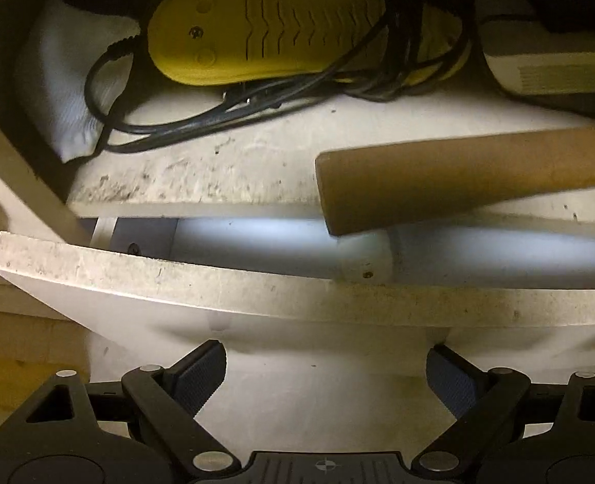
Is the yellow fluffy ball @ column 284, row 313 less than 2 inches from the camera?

I don't see a yellow fluffy ball.

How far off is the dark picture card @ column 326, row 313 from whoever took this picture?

This photo doesn't show any dark picture card.

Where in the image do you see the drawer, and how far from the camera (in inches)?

column 246, row 280, 4.5 inches

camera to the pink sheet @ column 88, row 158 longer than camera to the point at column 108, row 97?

The camera can't see the pink sheet from here.

